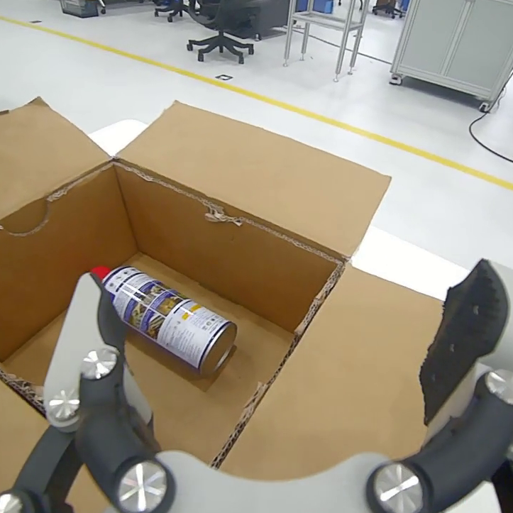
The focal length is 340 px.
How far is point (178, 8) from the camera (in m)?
4.011
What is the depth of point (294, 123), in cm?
241.9
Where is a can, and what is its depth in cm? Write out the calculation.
Location: (170, 322)
Edges: (150, 341), (179, 294)
Apparent size = sqrt((179 - 150)**2 + (341 - 294)**2) = 55 px
True size ~ 5.8 cm
Distance = focal length * true size / apparent size = 340 * 5.8 / 55 = 35.9 cm
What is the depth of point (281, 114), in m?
2.521
